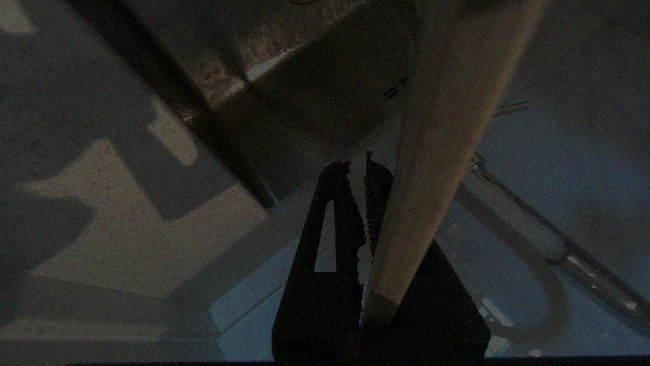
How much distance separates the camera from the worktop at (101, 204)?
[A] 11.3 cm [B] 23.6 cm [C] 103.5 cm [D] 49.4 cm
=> [B]
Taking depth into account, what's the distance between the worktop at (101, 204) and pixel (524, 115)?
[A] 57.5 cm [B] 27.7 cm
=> [A]
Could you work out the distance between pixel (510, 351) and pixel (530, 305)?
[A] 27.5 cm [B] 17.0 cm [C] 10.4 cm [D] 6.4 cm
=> [D]
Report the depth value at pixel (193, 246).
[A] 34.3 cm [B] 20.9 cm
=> [A]
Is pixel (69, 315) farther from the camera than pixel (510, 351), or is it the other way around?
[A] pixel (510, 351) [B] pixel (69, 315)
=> [A]
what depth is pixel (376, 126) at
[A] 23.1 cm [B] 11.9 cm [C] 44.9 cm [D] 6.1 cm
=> [C]
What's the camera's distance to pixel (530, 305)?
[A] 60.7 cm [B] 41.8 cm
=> [B]
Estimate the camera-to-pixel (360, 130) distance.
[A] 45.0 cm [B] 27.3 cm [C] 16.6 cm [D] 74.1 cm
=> [A]
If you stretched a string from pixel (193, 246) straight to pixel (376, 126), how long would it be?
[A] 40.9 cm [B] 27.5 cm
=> [B]
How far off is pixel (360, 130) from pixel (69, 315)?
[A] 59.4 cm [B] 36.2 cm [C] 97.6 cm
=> [B]
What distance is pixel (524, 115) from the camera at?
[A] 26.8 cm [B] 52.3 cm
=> [B]
